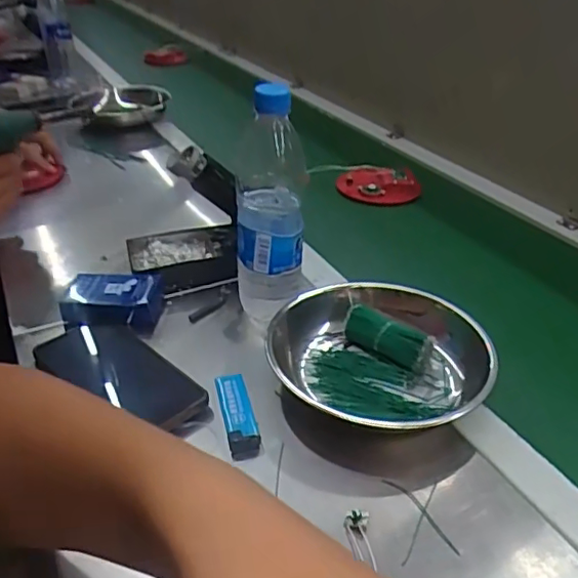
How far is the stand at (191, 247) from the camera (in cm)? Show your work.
Endpoints: (204, 155), (204, 288)
Physical size ≈ 14.1 cm
Size in the image = 288 - 155 = 133 px
Focal length ≈ 590 px
Depth = focal length · physical size / size in the image = 590 · 14.1 / 133 = 62.5 cm
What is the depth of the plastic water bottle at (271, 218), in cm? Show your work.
Endpoints: (266, 81), (266, 325)
Physical size ≈ 22.1 cm
Size in the image = 325 - 81 = 244 px
Depth = focal length · physical size / size in the image = 590 · 22.1 / 244 = 53.4 cm
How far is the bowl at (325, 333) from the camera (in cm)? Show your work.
Endpoints: (266, 335), (497, 376)
Physical size ≈ 19.9 cm
Size in the image = √((497 - 266)² + (376 - 335)²) = 235 px
Depth = focal length · physical size / size in the image = 590 · 19.9 / 235 = 50.0 cm
